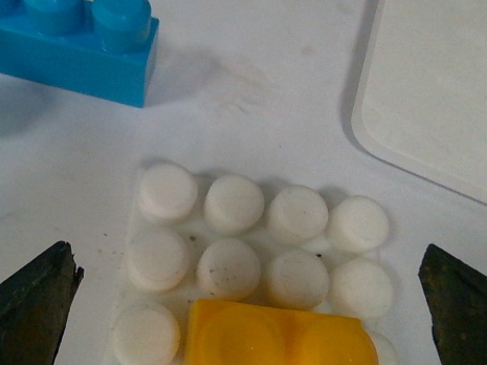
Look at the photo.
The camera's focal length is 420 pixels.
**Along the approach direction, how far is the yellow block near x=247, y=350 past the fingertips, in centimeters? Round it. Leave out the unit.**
1

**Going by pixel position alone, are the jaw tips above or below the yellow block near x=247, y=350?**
above

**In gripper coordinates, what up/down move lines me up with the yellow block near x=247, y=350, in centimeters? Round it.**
5 down

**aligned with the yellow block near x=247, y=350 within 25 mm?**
no

